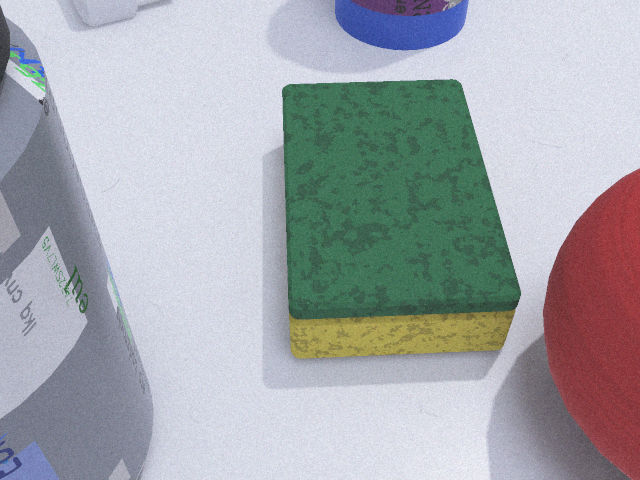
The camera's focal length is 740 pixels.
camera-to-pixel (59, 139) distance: 0.114 m
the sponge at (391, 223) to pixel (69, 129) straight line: 0.126 m
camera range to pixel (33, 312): 0.111 m
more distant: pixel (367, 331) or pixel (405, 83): pixel (405, 83)
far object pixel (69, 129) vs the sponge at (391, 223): pixel (69, 129)
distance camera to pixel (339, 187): 0.203 m
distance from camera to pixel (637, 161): 0.246 m
